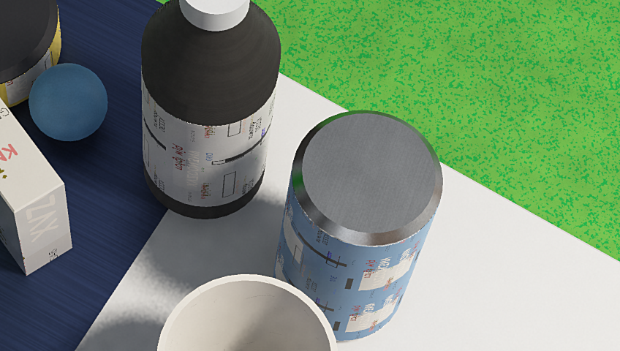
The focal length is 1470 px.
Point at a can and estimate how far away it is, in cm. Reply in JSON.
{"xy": [357, 217], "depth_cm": 62.2}
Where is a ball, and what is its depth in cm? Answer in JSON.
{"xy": [68, 102], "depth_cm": 72.9}
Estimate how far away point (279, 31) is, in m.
1.723
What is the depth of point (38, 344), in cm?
71.0
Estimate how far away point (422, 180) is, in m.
0.633
